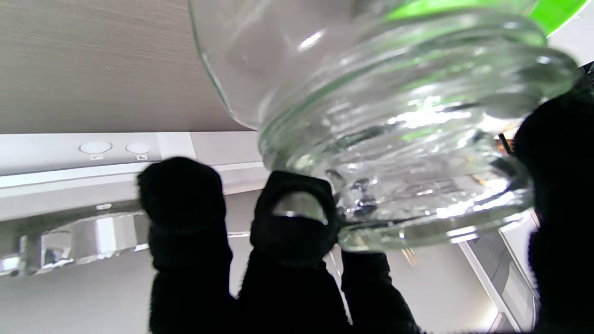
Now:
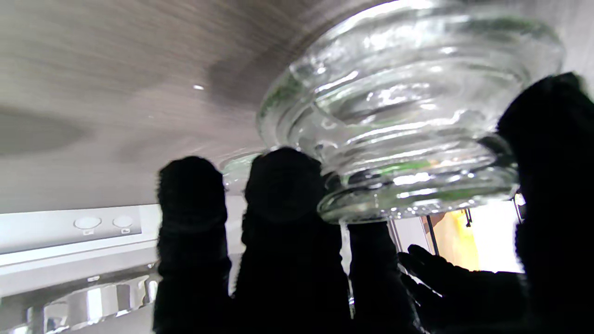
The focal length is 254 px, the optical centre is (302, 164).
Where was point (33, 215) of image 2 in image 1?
[29, 136]
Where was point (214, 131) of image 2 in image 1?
out of view
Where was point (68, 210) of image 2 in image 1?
[71, 133]
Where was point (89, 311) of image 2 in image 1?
[100, 242]
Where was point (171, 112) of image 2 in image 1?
out of view
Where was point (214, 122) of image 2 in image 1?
out of view
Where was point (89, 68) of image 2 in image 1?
out of view
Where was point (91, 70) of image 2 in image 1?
out of view
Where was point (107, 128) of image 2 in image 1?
out of view
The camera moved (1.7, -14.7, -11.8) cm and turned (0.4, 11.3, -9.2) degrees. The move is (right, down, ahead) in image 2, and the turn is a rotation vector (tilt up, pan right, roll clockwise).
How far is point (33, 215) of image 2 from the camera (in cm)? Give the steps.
In image 1: (29, 136)
Lens distortion: too large to triangulate
Estimated depth ~ 32.8 cm
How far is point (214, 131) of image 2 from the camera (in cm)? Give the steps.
In image 1: out of view, so can't triangulate
Estimated depth ~ 13.9 cm
